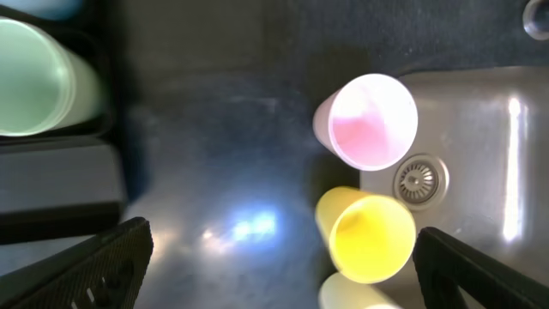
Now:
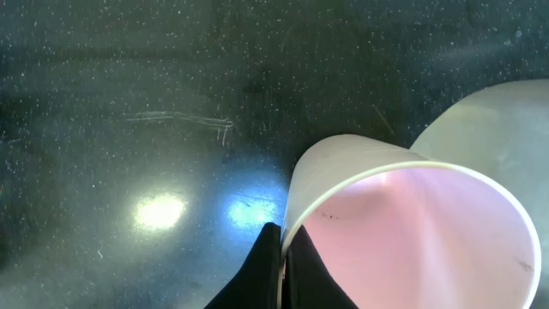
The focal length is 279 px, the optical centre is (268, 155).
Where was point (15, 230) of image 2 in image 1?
[165, 163]
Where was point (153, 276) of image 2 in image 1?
[235, 189]
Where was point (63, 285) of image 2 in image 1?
[187, 196]
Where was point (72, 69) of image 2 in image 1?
[198, 78]
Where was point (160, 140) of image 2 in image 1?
[240, 111]
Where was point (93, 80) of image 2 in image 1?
[208, 82]
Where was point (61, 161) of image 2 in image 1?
[190, 124]
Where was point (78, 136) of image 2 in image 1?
[199, 111]
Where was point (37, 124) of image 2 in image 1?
[180, 105]
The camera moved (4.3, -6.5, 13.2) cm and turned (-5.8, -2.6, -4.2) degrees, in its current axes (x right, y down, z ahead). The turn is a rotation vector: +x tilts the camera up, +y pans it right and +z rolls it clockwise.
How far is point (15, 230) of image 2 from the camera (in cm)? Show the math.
In image 1: (165, 163)
Lens distortion: small
With the camera's turn undone = (165, 163) rotated by (5.8, 2.6, 4.2) degrees = (180, 128)
Shift in x = 180 - 15 = 165 px
Pixels from centre = 180 - 268 = -88 px
Depth = (focal length × move right - pixels from centre × move ahead) / shift = (279 × 4.3 - (-88) × 13.2) / 165 = (1199.7 - (-1161.6)) / 165 = 2361.3 / 165 = 14.3 cm
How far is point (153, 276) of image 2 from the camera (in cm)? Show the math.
In image 1: (235, 189)
Lens distortion: small
With the camera's turn undone = (235, 189) rotated by (5.8, 2.6, 4.2) degrees = (247, 159)
Shift in y = 159 - 276 = -117 px
Pixels from centre = 159 - 155 = 4 px
Depth = (focal length × move down - pixels from centre × move ahead) / shift = (279 × (-6.5) - 4 × 13.2) / (-117) = (-1813.5 - 52.8) / (-117) = -1866.3 / (-117) = 16.0 cm
